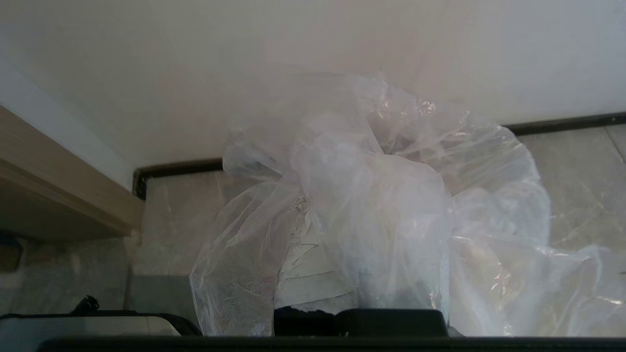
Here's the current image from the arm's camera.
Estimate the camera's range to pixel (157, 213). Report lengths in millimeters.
761 millimeters
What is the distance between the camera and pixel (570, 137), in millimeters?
822 millimeters
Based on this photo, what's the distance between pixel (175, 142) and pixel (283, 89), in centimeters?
28.4 centimeters
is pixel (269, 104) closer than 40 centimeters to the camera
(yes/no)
No
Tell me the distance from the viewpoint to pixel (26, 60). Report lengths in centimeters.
47.5 centimeters
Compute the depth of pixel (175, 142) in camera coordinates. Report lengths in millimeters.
701 millimeters
